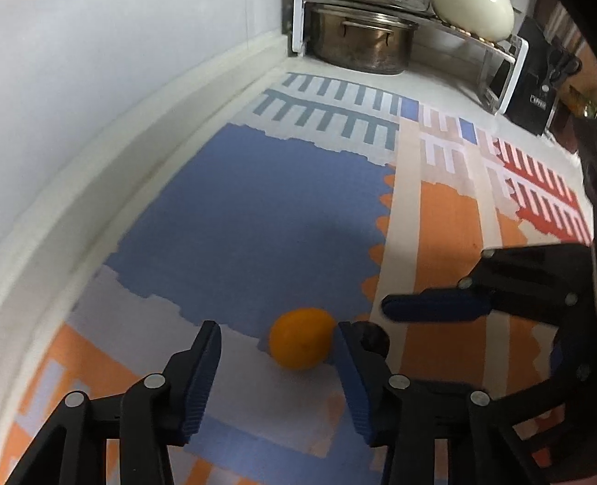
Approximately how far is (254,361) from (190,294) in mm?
57

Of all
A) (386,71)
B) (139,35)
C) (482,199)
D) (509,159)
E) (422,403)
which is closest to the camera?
(422,403)

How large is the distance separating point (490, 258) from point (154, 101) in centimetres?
28.4

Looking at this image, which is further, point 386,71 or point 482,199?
point 386,71

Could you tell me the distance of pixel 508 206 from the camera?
0.239 m

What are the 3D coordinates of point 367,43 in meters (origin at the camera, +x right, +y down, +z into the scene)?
(0.118, -0.323, 0.371)

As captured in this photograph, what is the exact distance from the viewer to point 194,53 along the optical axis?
24.0 cm

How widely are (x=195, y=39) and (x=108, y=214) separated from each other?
20.2cm

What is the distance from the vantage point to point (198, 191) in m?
0.213

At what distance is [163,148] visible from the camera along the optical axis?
0.765 ft

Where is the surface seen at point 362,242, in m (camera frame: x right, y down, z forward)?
(0.045, 0.000, 0.195)

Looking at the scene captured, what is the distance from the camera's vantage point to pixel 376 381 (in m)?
0.078

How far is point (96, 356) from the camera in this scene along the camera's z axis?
12.9 centimetres

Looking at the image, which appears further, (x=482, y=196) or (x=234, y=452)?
(x=482, y=196)

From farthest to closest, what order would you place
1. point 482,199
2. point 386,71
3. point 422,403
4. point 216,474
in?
point 386,71
point 482,199
point 216,474
point 422,403

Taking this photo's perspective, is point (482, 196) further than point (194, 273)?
Yes

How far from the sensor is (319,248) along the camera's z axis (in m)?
0.190

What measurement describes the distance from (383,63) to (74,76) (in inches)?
17.77

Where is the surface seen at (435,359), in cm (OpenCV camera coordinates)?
(8.4, 6.9, 14.7)

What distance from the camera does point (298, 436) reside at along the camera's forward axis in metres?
0.120

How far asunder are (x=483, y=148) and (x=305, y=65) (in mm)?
299

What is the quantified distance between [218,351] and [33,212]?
161 millimetres

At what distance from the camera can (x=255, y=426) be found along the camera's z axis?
0.121 meters
